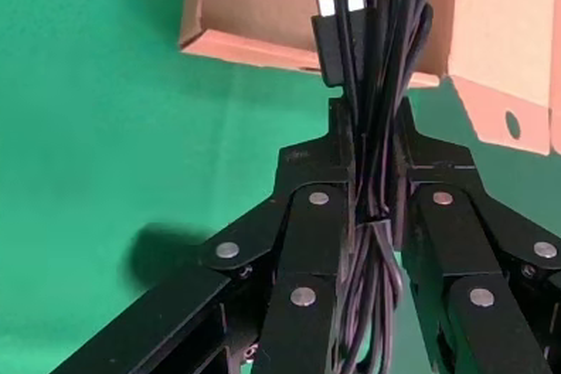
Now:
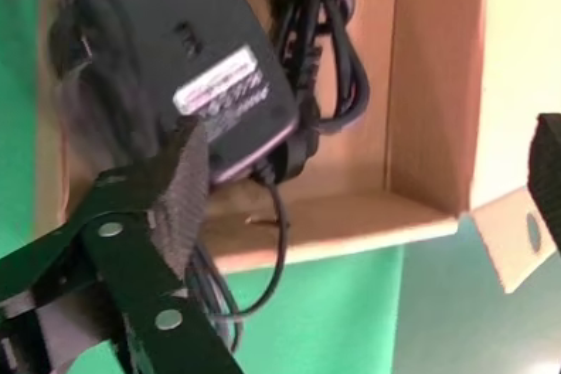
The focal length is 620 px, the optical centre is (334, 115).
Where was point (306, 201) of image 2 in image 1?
hidden
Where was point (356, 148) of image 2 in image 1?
hidden
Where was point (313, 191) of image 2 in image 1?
hidden
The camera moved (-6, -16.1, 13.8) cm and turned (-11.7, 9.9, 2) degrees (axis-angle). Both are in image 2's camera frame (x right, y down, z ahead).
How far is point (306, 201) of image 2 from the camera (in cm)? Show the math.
Match in image 1: hidden, so can't triangulate
Estimated depth ≈ 27.9 cm
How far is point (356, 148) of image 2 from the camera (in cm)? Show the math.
Match in image 1: hidden, so can't triangulate
Estimated depth ≈ 29.5 cm
